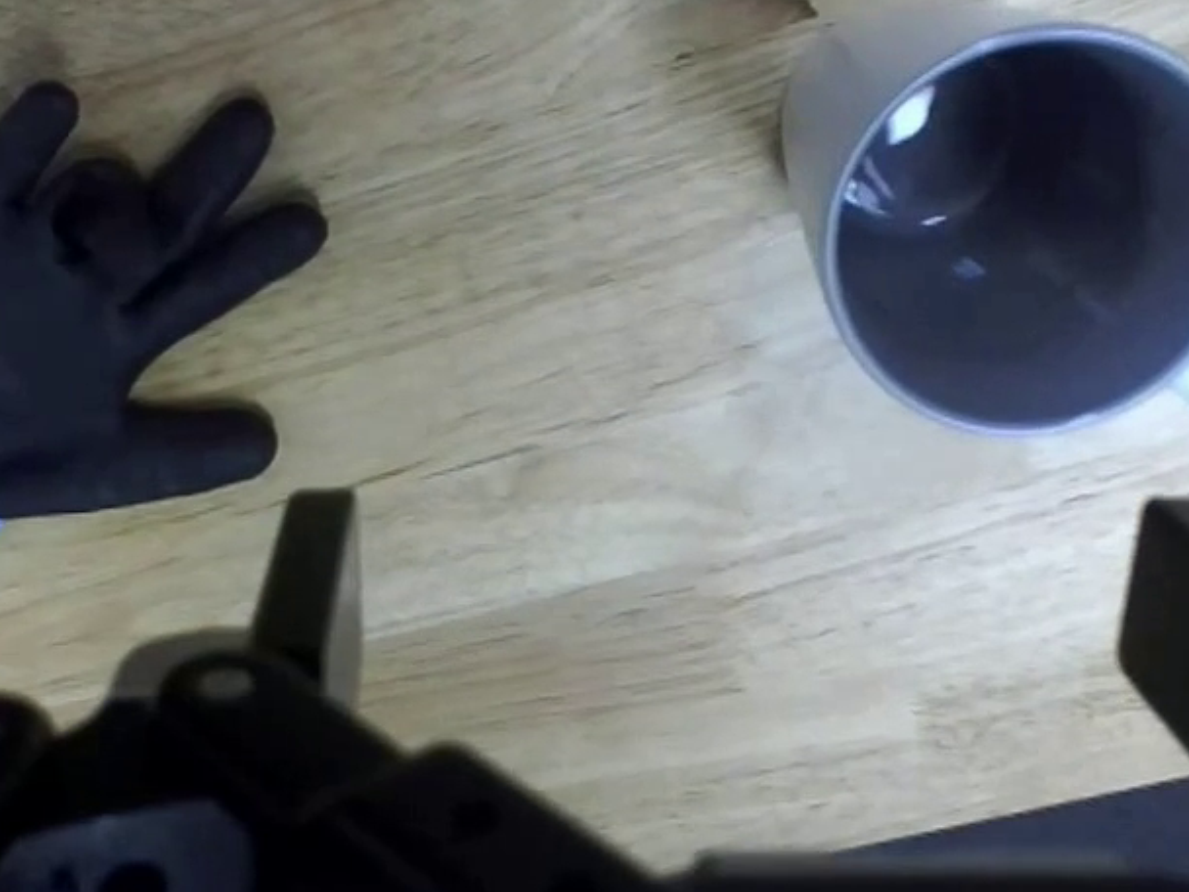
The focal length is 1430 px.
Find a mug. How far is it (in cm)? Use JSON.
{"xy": [1010, 145], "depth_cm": 39.1}
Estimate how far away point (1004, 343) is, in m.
0.332
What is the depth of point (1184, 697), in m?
0.148
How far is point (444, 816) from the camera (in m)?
0.092
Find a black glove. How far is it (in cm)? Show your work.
Location: (79, 267)
Opposite edges: (82, 511), (107, 158)
Apparent size = sqrt((107 - 82)**2 + (511 - 158)**2) = 354 px
Real size ~ 11.1 cm
Depth = focal length * real size / apparent size = 1430 * 11.1 / 354 = 44.8 cm
